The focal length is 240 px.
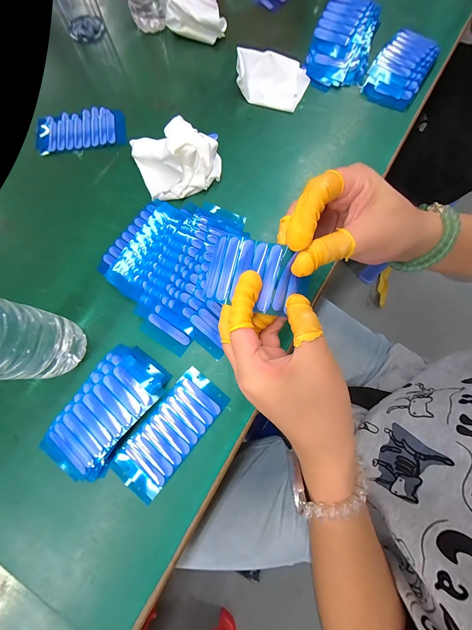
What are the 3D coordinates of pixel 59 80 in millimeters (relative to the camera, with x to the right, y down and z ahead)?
(-290, -384, 386)

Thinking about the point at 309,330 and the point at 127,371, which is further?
the point at 127,371

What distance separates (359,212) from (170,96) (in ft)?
1.175

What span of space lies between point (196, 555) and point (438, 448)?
328 mm

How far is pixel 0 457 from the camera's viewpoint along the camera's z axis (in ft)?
0.791

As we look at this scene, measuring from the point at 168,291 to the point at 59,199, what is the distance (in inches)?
8.40

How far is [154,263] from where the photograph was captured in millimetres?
261

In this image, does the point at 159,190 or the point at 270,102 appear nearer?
the point at 159,190

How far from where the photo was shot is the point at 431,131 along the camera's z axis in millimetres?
554

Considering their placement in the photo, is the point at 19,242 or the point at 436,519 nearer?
the point at 436,519

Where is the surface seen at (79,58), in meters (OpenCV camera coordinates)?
(-0.259, -0.425, 0.390)

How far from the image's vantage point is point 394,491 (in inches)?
8.75

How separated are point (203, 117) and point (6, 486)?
1.649 feet

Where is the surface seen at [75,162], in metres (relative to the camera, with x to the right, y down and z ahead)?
(-0.221, -0.210, 0.324)

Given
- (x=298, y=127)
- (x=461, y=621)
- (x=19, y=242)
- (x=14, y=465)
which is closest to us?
(x=461, y=621)

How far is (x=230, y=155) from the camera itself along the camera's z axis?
325mm

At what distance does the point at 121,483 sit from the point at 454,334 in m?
0.941

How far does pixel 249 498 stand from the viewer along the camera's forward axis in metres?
0.351

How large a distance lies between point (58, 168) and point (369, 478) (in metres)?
0.538

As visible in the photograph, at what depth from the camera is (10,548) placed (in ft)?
0.725

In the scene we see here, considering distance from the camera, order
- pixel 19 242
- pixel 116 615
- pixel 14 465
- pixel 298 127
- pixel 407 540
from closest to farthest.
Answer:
pixel 407 540 < pixel 116 615 < pixel 14 465 < pixel 19 242 < pixel 298 127

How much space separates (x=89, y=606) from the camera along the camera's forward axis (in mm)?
209

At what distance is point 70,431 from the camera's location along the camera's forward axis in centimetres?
21.9
